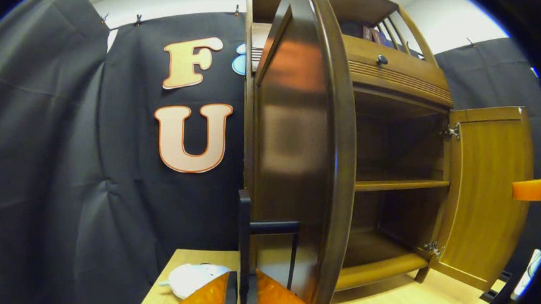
Please report how much more distance separates the camera from point column 251, row 48 than from point column 327, row 259.
(1) 13.9 centimeters
(2) 25.0 centimeters

2

Quick one: depth of the white plush toy @ column 193, row 278?
(1) 67.7 centimeters
(2) 41.8 centimeters

2

Give the 3D distance separating the white plush toy @ column 193, row 278 and point column 332, row 63.
(1) 29.5 centimeters
(2) 56.9 centimeters

2

please estimate depth for point column 306, row 276
(1) 12.1 centimeters
(2) 18.6 centimeters
(3) 7.9 centimeters
(4) 28.6 centimeters

1

How far does point column 166, row 178 lie from the point of view of this shot?
(1) 43.8 centimeters
(2) 24.9 centimeters
(3) 77.0 centimeters

3

